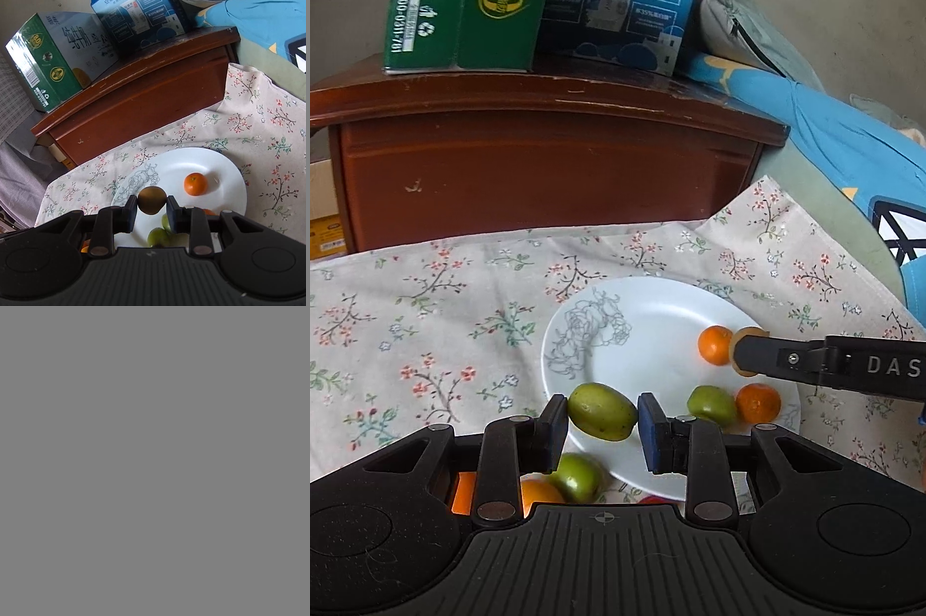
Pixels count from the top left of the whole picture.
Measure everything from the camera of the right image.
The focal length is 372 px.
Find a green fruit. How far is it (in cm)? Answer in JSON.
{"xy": [602, 411], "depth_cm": 14.3}
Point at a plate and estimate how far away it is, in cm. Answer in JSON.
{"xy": [655, 335], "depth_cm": 30.3}
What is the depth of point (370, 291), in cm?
27.1
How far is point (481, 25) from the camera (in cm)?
19.3
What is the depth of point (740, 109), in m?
0.338
